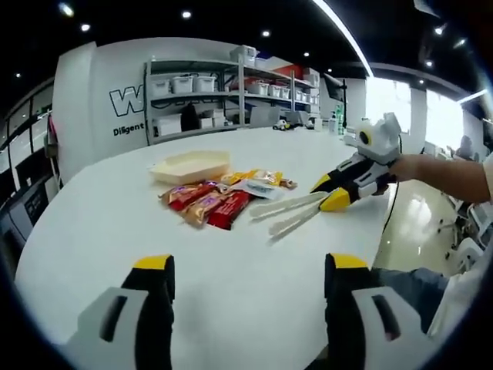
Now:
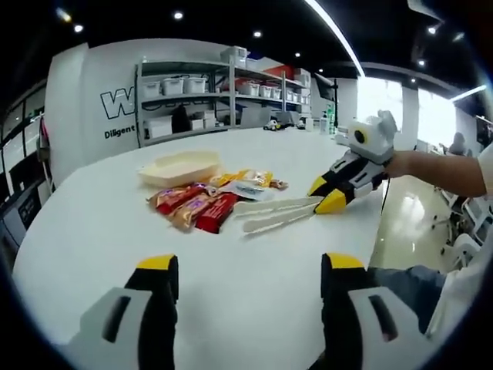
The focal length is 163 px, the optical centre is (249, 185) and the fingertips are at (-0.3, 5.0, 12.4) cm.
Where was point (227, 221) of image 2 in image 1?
[239, 218]
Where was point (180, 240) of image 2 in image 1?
[192, 236]
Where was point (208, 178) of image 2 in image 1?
[219, 176]
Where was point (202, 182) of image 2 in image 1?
[213, 180]
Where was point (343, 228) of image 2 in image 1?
[347, 227]
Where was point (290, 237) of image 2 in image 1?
[295, 236]
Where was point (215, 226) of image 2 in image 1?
[227, 222]
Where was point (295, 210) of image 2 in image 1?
[304, 209]
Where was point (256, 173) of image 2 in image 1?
[267, 172]
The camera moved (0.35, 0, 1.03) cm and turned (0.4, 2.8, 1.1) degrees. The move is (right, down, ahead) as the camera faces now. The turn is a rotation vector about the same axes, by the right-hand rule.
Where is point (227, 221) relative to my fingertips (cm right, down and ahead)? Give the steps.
In image 1: (239, 218)
Lens distortion: small
Corrected for the turn = (239, 218) rotated by (-0.4, -2.8, -1.1) degrees = (232, 220)
Disparity in x = 232 - 227 = 5 px, too small to triangulate
Depth by eye ≈ 21.5 cm
Right of the camera ≈ -2.9 cm
Down from the camera ≈ 4.9 cm
From the fingertips = (right, down, depth) - fingertips = (-2.9, 4.9, 21.5) - (-0.3, 5.0, 12.4) = (-2.6, -0.1, 9.1) cm
Between the fingers? no
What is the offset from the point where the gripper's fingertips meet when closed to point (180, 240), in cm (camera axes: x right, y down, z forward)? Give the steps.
In image 1: (192, 236)
Lens distortion: small
Corrected for the turn = (192, 236) rotated by (-0.4, -2.8, -1.1) degrees = (184, 239)
Disparity in x = 184 - 180 = 4 px, too small to triangulate
Depth by eye ≈ 17.8 cm
Right of the camera ≈ -8.4 cm
Down from the camera ≈ 6.7 cm
From the fingertips = (right, down, depth) - fingertips = (-8.4, 6.7, 17.8) - (-0.3, 5.0, 12.4) = (-8.1, 1.7, 5.4) cm
Between the fingers? no
